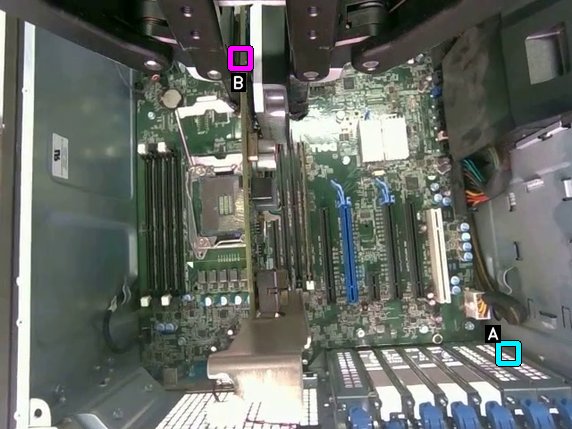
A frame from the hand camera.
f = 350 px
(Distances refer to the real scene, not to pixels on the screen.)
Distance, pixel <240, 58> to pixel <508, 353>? 0.304 m.
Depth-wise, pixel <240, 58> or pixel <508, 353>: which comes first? Pixel <240, 58>.
